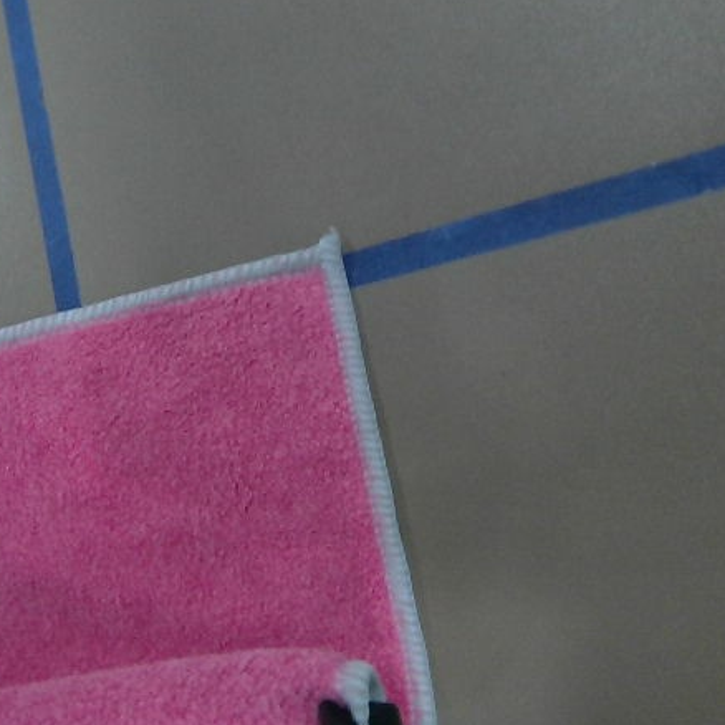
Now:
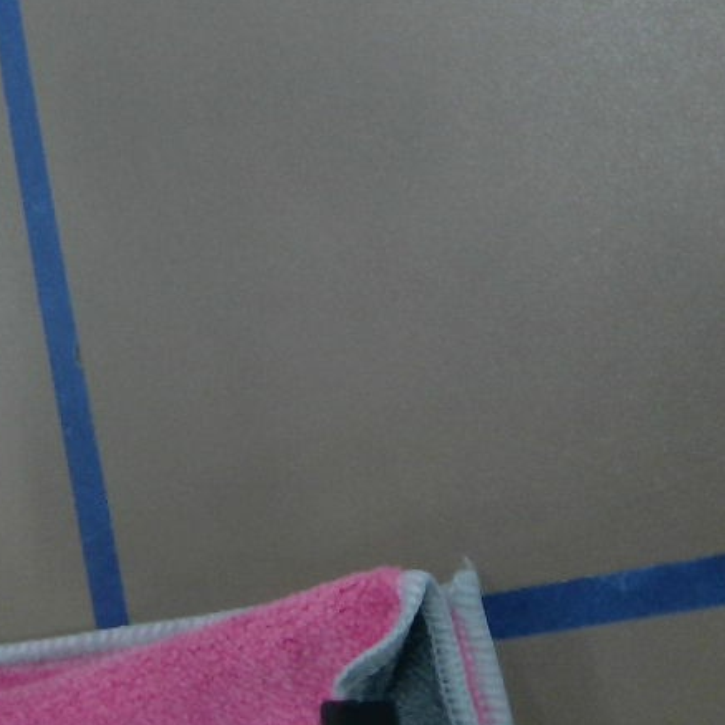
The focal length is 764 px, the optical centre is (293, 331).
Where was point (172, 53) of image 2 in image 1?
out of view
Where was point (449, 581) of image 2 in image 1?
[316, 244]
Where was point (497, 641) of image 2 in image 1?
[353, 287]
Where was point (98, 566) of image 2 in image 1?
[58, 264]
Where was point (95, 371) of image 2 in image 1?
[54, 111]
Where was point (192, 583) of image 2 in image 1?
[129, 269]
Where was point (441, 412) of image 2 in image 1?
[317, 115]
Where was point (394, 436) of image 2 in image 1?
[281, 138]
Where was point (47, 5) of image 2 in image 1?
out of view
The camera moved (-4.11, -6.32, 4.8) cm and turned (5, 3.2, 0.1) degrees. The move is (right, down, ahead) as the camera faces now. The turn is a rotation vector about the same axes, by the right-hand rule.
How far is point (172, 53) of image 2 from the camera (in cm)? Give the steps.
Same point in image 1: out of view, so can't triangulate
Depth ≈ 21.7 cm
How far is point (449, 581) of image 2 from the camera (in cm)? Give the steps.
Same point in image 1: (316, 244)
Lens distortion: small
Corrected for the turn = (316, 244) rotated by (-5, -3.2, -0.1) degrees = (273, 311)
Disparity in y = 311 - 581 = -270 px
Pixels from centre = 311 - 331 = -20 px
Depth = (focal length · move down - pixels from centre · move ahead) / disparity = (764 · (-6.32) - (-20) · 4.8) / (-270) = (-4828.48 - (-96)) / (-270) = -4732.48 / (-270) = 17.5 cm
